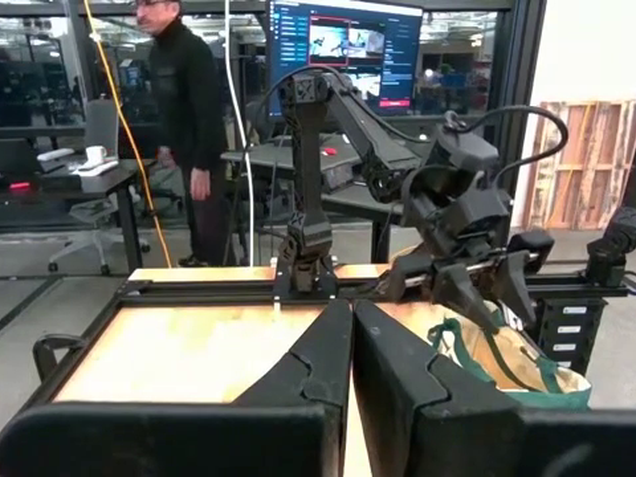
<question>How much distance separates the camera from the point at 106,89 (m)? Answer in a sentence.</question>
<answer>Seen from the camera, the point at 106,89 lies at a depth of 3.271 m.</answer>
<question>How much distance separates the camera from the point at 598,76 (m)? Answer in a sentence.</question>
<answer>Seen from the camera, the point at 598,76 lies at a depth of 3.100 m.</answer>
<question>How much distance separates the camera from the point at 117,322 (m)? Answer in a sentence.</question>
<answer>Seen from the camera, the point at 117,322 lies at a depth of 0.777 m.</answer>
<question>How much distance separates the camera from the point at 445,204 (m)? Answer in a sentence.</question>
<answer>Seen from the camera, the point at 445,204 lies at a depth of 0.540 m.</answer>
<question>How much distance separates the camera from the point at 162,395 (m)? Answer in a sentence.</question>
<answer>Seen from the camera, the point at 162,395 lies at a depth of 0.605 m.</answer>
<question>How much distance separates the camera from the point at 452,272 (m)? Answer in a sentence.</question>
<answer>Seen from the camera, the point at 452,272 lies at a depth of 0.478 m.</answer>
